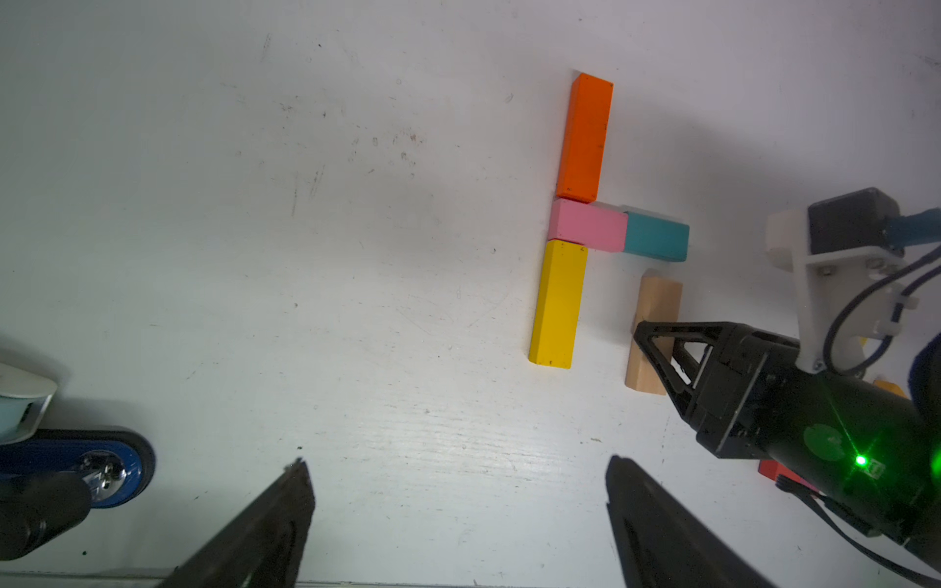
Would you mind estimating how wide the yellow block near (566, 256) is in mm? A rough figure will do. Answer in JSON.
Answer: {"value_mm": 32}
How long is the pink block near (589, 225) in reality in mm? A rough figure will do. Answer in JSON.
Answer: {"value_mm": 62}
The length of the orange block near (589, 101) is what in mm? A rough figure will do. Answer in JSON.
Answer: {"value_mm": 89}
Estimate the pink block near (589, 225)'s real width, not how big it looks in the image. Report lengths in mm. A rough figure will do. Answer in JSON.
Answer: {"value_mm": 29}
